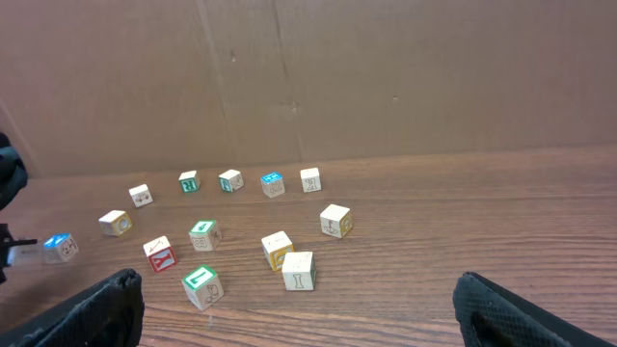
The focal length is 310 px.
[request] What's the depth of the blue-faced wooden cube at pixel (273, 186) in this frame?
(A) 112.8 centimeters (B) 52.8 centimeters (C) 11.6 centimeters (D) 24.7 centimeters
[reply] B
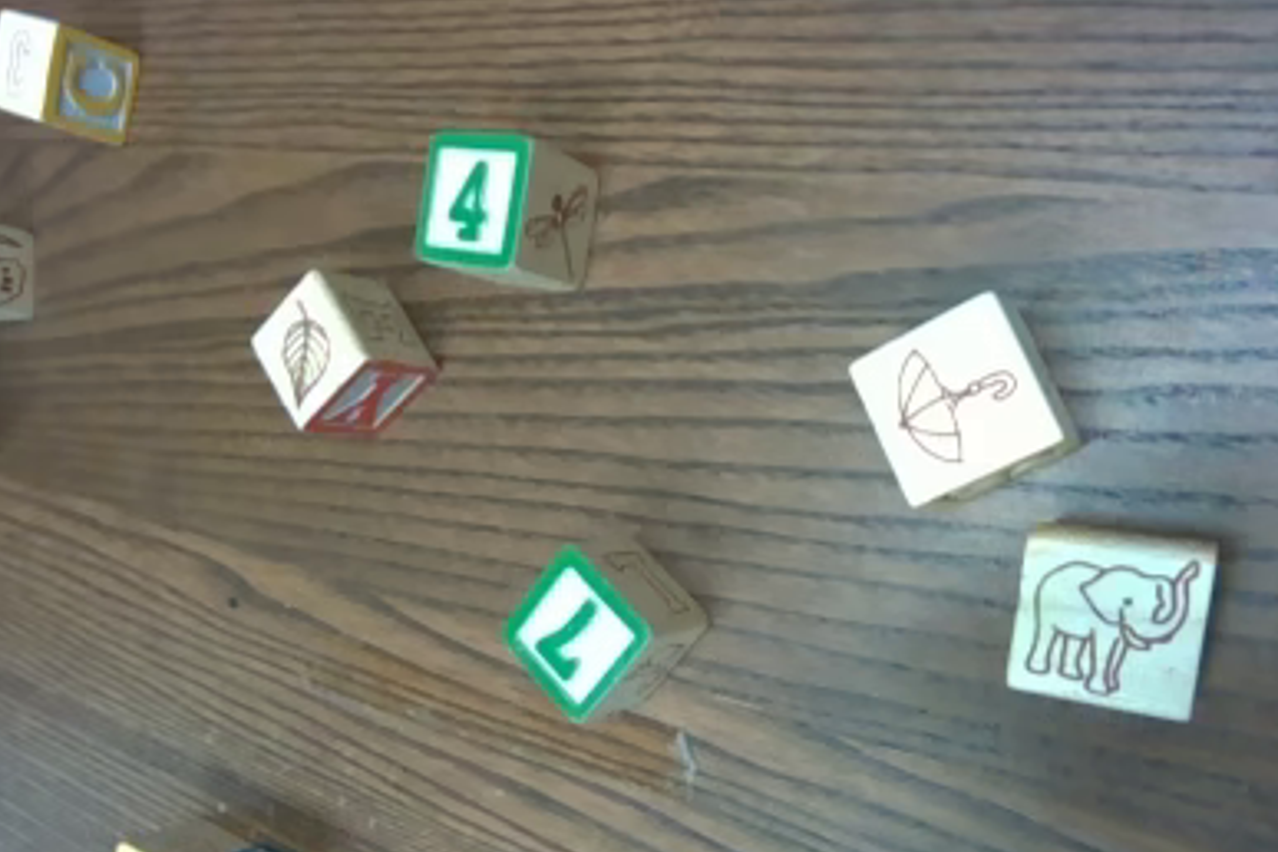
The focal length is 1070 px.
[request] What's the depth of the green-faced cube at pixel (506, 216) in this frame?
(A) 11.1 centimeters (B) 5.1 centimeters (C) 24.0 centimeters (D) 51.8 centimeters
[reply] C
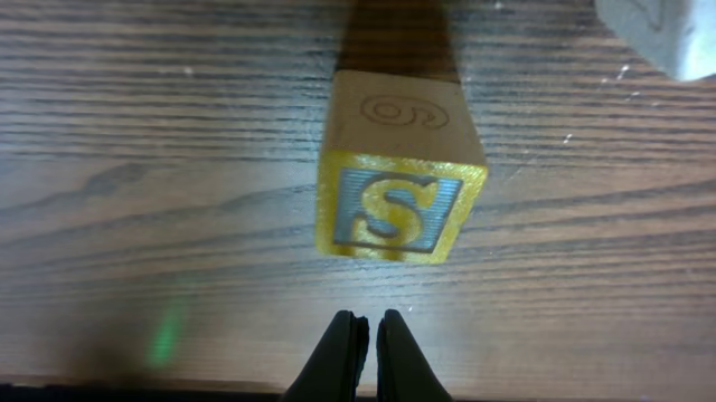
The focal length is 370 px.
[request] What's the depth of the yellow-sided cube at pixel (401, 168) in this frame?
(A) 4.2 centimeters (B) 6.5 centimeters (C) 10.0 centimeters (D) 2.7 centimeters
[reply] B
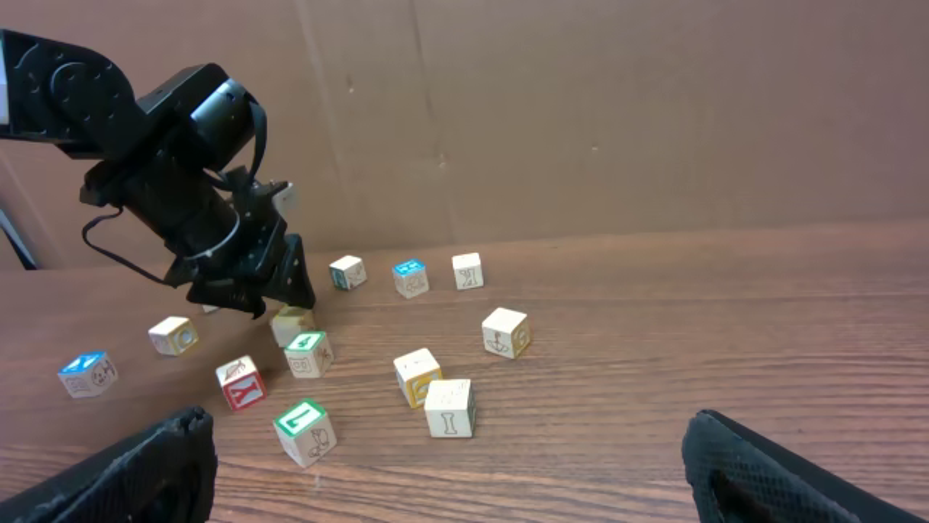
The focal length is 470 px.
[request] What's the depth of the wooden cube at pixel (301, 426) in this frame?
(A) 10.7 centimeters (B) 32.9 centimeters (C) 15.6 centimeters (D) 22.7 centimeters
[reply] B
